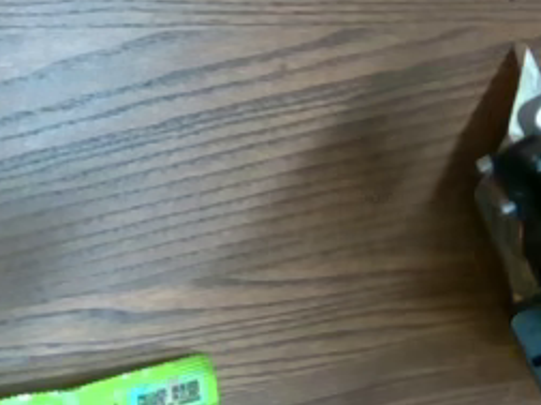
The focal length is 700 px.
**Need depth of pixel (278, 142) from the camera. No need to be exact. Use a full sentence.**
Looking through the camera, pixel (278, 142) is about 0.35 metres away.

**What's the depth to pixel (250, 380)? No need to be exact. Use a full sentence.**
Pixel (250, 380) is at a depth of 0.36 metres.

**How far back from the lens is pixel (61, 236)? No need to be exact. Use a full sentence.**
The depth of pixel (61, 236) is 0.31 metres.

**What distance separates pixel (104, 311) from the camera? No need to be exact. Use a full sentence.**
The camera's distance to pixel (104, 311) comes out to 0.32 metres.

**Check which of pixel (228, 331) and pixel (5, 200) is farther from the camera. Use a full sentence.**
In terms of distance to the camera, between pixel (228, 331) and pixel (5, 200) the larger belongs to pixel (228, 331).

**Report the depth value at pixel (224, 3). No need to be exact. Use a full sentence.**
Pixel (224, 3) is at a depth of 0.33 metres.

